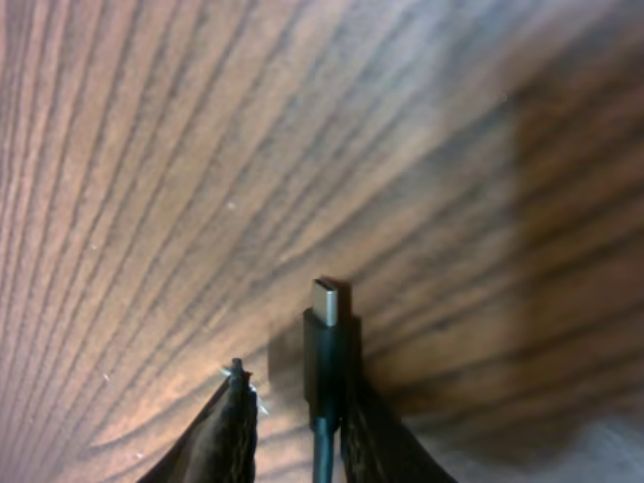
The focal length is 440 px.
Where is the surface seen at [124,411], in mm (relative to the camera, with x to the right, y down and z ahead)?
(-69, 59, 150)

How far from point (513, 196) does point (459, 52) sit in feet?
0.08

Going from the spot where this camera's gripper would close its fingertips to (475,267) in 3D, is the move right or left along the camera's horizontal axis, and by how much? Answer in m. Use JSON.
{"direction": "right", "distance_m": 0.029}

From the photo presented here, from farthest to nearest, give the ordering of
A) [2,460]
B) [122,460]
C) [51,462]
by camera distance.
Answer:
1. [2,460]
2. [51,462]
3. [122,460]

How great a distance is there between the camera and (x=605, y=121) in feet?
0.20

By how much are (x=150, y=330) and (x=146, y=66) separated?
0.07m

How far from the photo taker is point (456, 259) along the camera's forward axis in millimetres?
77

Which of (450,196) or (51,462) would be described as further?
(51,462)

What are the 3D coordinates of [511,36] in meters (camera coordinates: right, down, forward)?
(0.027, -0.029, 0.063)

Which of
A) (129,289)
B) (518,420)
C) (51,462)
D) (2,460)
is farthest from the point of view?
(2,460)

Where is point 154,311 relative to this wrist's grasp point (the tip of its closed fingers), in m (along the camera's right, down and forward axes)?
(-0.045, -0.014, 0.029)

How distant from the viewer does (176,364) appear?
0.413 feet

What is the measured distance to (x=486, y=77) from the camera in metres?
0.07

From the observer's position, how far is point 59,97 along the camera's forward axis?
0.376ft

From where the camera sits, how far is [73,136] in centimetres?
11.7

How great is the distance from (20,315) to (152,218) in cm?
9.9

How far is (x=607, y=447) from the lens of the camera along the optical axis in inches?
2.93

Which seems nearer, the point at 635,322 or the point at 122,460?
the point at 635,322

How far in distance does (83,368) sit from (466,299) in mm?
139

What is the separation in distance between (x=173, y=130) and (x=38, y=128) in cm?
5.5

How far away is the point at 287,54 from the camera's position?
80mm

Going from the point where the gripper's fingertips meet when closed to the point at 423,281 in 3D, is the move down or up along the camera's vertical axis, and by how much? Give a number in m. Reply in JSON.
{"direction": "up", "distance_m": 0.027}

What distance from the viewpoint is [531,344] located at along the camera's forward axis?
0.07 meters

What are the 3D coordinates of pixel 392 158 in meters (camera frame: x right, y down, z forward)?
(0.012, -0.014, 0.077)

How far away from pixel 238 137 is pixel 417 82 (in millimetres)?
39

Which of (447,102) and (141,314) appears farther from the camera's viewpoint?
(141,314)

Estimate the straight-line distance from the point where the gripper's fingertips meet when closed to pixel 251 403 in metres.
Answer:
0.02
